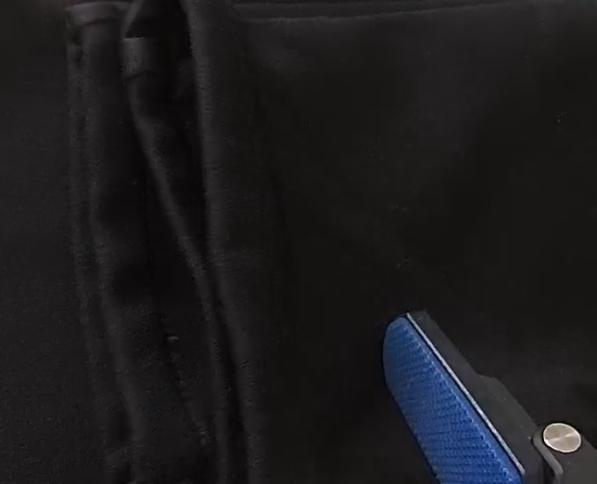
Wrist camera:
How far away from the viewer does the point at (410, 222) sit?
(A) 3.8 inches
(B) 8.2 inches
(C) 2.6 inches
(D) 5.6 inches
D
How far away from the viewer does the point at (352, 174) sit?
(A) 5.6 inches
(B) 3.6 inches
A
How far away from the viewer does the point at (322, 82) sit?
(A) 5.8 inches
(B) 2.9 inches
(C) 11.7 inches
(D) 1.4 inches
A
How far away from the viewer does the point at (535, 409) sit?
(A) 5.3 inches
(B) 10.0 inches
A
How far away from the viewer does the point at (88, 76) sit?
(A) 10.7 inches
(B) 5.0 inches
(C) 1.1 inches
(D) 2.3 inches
B
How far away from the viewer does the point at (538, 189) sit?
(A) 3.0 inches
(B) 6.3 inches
B
